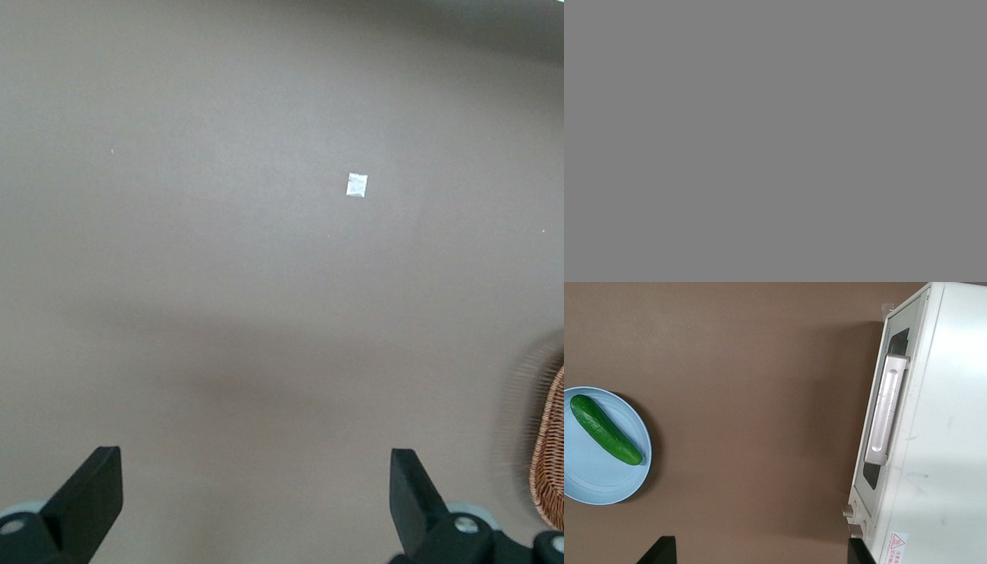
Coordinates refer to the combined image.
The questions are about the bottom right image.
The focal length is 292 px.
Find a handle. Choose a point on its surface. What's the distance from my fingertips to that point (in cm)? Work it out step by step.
Where the fingertips would meet: at (767, 538), depth ≈ 15.5 cm
Handle: at (884, 415), depth ≈ 35.3 cm
Forward = object depth - fingertip depth = 35.3 - 15.5 = 19.8 cm
Right of the fingertips ≈ 13.0 cm
Down from the fingertips ≈ -8.1 cm
Straight-line distance = sqrt(forward^2 + right^2 + down^2) = sqrt(19.8^2 + 13.0^2 + (-8.1)^2) = 25.0 cm
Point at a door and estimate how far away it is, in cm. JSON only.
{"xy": [871, 476], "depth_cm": 43.5}
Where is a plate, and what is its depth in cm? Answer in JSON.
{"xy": [586, 476], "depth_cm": 57.4}
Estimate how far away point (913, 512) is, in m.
0.356
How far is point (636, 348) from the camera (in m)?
0.532
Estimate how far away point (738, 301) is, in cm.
51.4
